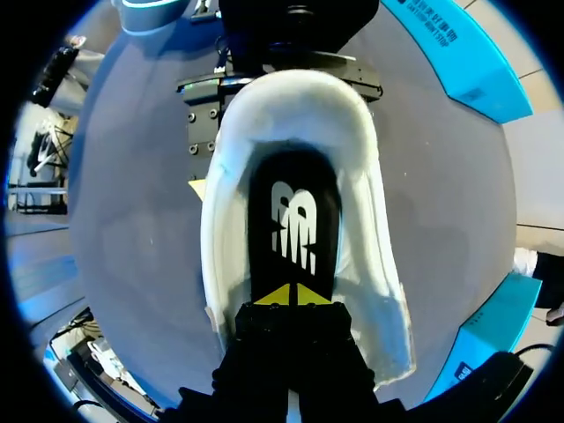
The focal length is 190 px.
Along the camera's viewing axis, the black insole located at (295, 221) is 11 centimetres out.
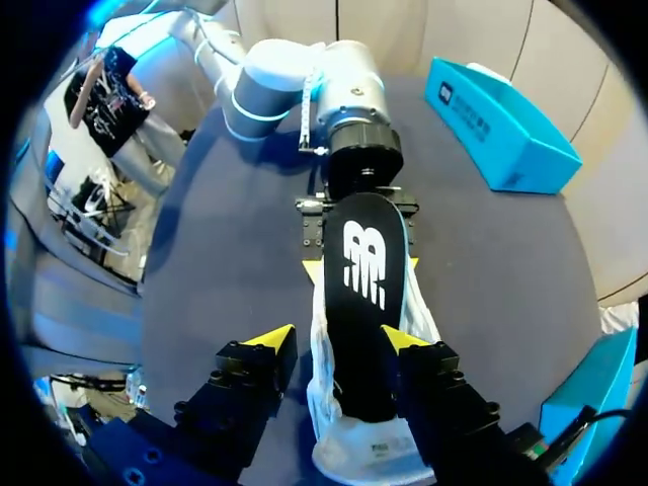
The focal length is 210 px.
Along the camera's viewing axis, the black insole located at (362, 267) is 15 centimetres out.
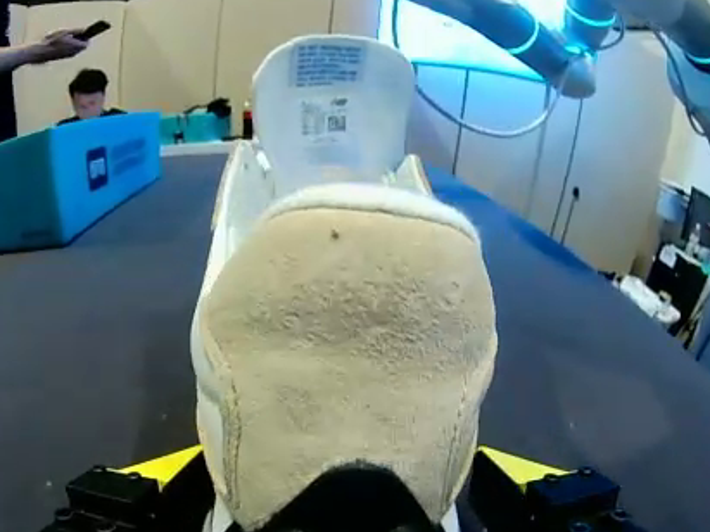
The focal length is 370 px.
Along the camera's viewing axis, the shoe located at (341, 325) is 6 centimetres out.
